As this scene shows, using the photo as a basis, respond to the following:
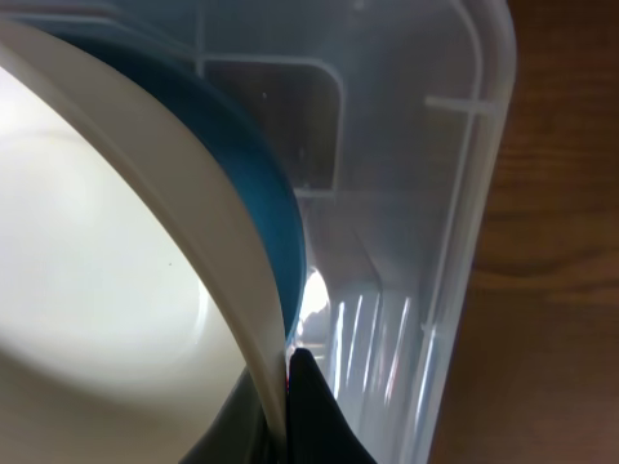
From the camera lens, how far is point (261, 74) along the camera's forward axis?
8.37 inches

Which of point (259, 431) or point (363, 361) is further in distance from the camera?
point (363, 361)

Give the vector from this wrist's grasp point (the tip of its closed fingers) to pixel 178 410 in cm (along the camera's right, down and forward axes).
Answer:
(-3.8, 2.7, 4.6)

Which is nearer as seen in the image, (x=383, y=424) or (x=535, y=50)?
(x=535, y=50)

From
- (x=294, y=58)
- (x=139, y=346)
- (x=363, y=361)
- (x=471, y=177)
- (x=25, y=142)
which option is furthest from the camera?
(x=363, y=361)

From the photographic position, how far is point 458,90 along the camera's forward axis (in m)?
0.222

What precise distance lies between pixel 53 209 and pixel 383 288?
18.5 centimetres

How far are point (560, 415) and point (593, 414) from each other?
22 mm

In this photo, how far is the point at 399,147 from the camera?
0.753 feet

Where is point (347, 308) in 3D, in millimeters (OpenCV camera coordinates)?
(23, 47, 261)

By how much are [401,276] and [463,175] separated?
6.7 cm

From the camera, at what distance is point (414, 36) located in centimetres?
21.1

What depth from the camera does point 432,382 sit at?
282 millimetres

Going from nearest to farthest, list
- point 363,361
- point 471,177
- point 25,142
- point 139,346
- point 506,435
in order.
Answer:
point 25,142, point 139,346, point 471,177, point 363,361, point 506,435

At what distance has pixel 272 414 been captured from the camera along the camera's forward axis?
0.229 ft

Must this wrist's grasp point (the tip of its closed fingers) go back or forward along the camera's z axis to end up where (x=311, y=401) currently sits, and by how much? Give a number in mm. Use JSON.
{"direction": "back", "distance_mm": 24}

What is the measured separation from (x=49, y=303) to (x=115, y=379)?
0.036 m

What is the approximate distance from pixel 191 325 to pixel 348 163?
130mm

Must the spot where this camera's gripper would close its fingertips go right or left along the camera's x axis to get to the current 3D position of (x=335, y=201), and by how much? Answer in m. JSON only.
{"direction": "right", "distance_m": 0.022}

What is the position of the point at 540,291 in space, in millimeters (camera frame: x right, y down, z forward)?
(139, 36, 263)

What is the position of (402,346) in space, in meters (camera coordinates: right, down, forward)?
(0.059, 0.073, 0.272)

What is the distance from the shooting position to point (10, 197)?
12.8cm

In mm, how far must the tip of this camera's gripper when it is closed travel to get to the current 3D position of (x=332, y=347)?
181

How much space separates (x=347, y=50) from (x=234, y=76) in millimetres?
59

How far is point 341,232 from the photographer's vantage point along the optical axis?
244 millimetres

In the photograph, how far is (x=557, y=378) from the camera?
0.935ft

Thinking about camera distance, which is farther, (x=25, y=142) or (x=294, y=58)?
(x=294, y=58)
